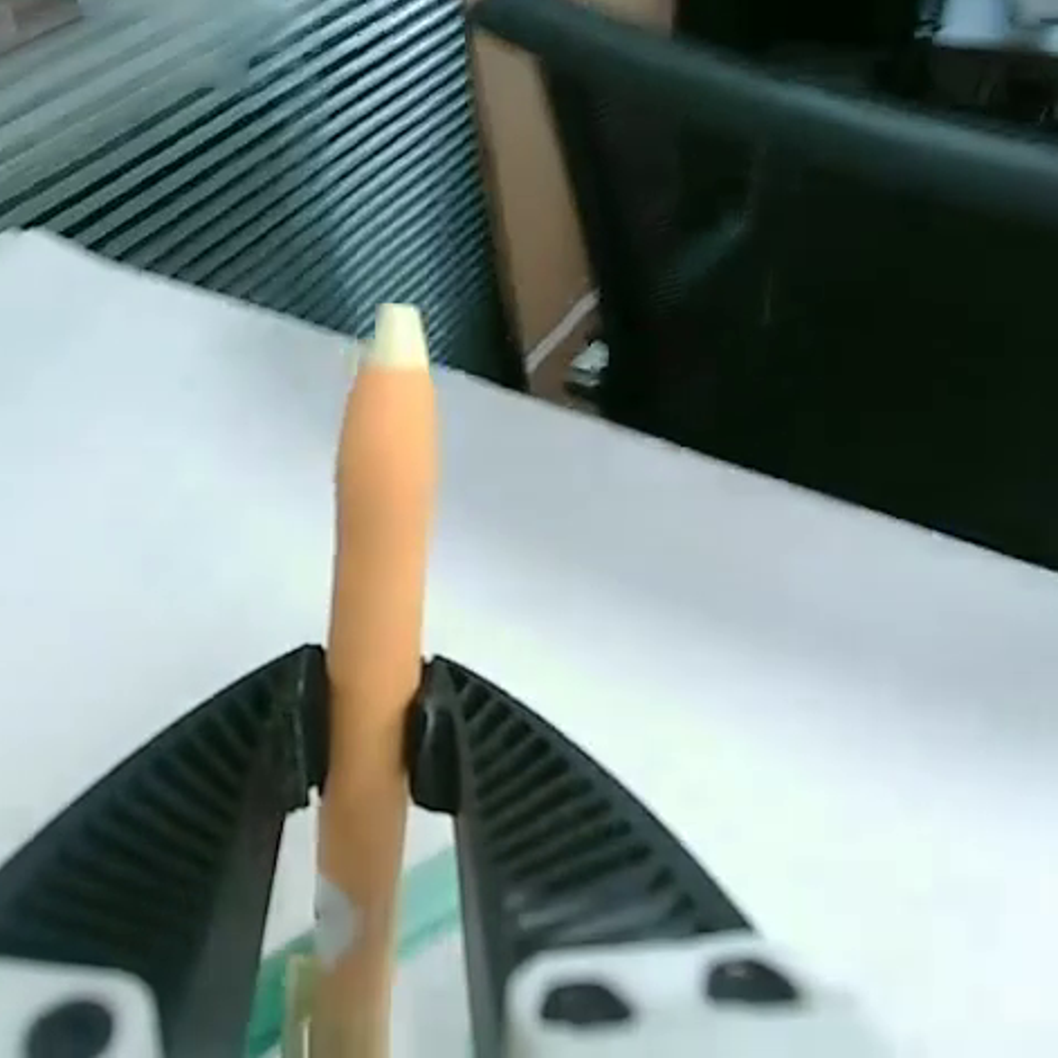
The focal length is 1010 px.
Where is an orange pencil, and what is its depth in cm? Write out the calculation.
Position in the image: (376, 805)
Edges: (331, 680), (416, 684)
Size in pixels = √((416 − 331)² + (684 − 680)²) = 85 px
Real size ≈ 1.1 cm
Distance from the camera = focal length × real size ÷ size in pixels = 1010 × 1.1 ÷ 85 = 13.1 cm
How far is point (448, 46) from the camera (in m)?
1.060
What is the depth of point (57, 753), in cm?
40.2
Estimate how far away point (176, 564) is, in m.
0.464
